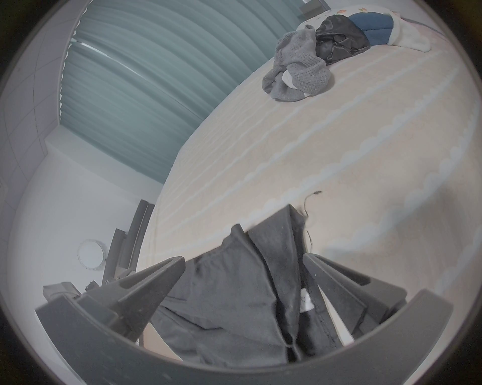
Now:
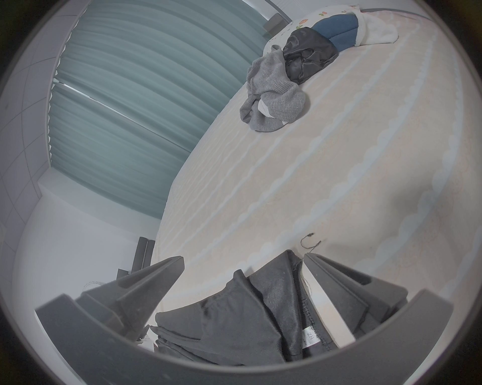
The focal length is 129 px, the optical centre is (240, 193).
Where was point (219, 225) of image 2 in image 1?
[224, 184]
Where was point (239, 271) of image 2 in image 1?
[238, 225]
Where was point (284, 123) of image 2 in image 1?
[305, 95]
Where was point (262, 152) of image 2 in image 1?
[279, 118]
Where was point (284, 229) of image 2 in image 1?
[290, 187]
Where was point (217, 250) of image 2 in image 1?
[218, 206]
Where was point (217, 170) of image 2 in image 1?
[230, 134]
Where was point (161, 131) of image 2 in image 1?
[177, 96]
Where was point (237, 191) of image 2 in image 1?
[248, 152]
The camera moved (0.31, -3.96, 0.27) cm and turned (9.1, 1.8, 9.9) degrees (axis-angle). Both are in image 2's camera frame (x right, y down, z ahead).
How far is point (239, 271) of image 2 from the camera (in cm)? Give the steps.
In image 1: (238, 225)
Lens distortion: too large to triangulate
Estimated depth ~ 17.5 cm
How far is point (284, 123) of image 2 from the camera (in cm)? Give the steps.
In image 1: (305, 95)
Lens distortion: too large to triangulate
Estimated depth ~ 24.1 cm
